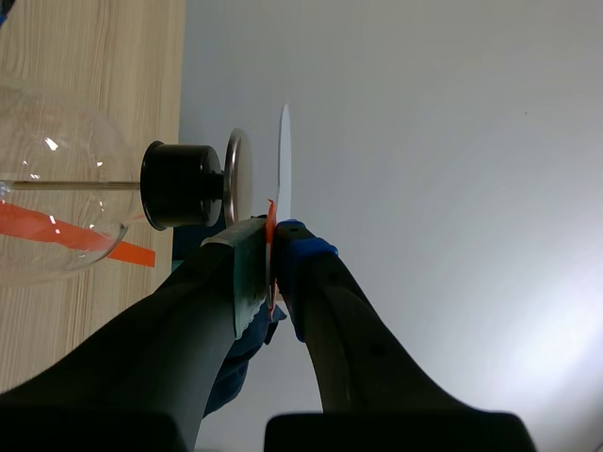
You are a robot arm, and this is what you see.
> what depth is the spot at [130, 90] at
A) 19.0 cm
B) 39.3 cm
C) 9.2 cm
B)
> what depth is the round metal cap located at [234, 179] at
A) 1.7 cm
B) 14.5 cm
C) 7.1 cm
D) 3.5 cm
B)
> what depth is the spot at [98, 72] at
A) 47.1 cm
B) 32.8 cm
B)
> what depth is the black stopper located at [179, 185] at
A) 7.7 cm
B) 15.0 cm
B)
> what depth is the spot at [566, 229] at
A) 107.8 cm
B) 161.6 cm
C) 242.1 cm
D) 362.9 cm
A)
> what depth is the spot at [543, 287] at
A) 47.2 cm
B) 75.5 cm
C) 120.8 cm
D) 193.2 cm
C)
